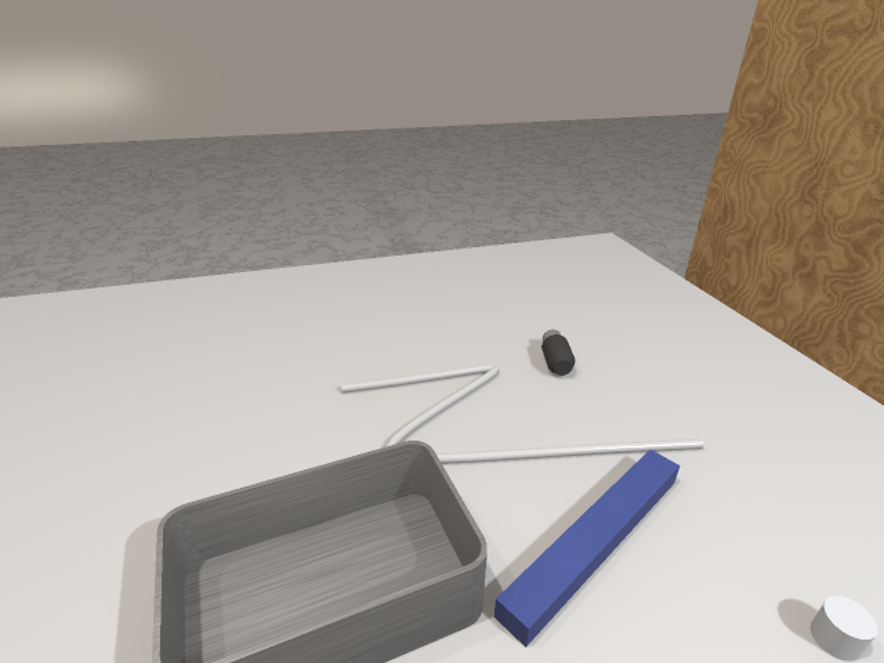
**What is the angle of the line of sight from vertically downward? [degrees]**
59 deg

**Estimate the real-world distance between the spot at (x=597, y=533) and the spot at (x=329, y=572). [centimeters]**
12.8 cm

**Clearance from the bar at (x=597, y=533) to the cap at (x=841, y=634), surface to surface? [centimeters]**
7.8 cm

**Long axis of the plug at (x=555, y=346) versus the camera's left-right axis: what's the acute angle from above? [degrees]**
89 deg

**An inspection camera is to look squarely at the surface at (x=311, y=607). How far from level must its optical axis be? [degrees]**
90 deg

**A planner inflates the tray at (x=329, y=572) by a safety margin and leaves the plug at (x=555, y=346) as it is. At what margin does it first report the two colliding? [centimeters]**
14.0 cm

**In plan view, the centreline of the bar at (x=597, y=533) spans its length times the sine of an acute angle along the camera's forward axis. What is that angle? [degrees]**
43 deg

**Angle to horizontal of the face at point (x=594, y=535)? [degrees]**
0 deg

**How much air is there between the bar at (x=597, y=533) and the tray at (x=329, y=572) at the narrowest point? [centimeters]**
0.6 cm

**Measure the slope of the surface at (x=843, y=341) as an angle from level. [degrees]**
90 deg

